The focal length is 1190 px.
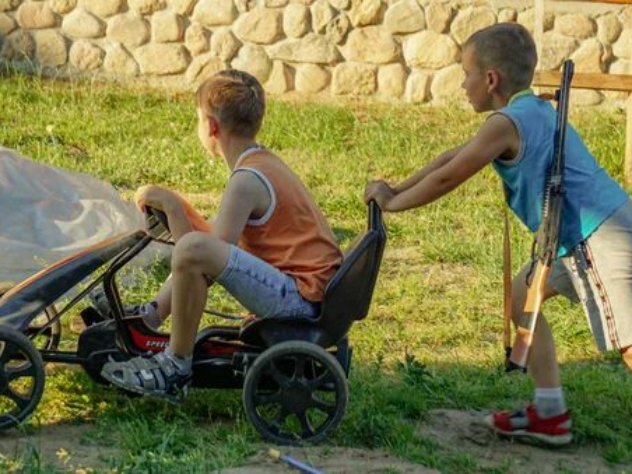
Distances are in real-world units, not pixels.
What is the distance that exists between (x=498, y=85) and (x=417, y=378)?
1.28 m

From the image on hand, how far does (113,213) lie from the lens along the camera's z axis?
252 inches

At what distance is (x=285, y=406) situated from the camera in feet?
13.3

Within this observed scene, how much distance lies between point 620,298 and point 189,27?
6.48 metres

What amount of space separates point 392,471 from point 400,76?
21.1 feet

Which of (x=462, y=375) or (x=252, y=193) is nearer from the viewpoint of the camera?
(x=252, y=193)

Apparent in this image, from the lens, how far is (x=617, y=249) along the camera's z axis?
402cm

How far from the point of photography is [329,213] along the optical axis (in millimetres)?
7578

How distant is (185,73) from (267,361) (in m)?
6.24

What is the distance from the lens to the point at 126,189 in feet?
25.9

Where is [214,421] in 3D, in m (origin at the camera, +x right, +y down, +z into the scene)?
(-0.37, 0.67, 4.32)

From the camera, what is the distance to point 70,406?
14.3ft

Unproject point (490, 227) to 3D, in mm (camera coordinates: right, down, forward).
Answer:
(1077, -61, 7370)

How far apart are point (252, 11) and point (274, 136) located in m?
1.39

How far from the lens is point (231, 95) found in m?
4.17

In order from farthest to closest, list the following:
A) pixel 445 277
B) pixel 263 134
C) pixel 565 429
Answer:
1. pixel 263 134
2. pixel 445 277
3. pixel 565 429

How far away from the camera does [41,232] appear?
6.13m

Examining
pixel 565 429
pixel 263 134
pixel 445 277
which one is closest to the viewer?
pixel 565 429

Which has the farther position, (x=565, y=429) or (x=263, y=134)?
(x=263, y=134)

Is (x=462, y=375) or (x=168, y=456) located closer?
(x=168, y=456)

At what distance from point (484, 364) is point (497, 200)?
2750 millimetres

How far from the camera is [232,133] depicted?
4.25 meters

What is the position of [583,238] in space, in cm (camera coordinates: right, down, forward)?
(91, 0, 405)
